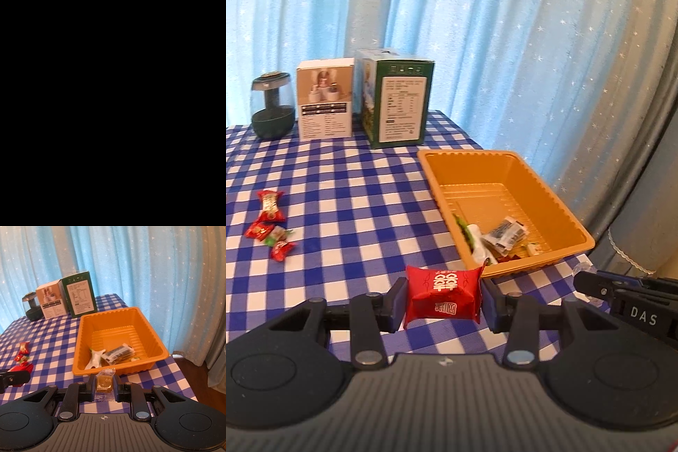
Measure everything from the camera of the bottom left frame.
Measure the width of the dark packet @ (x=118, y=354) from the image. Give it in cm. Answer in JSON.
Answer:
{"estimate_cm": 3.7}
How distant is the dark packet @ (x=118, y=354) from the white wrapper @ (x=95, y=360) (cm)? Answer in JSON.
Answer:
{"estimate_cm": 6.0}
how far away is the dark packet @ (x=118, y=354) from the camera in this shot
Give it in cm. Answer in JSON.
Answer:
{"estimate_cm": 33.6}
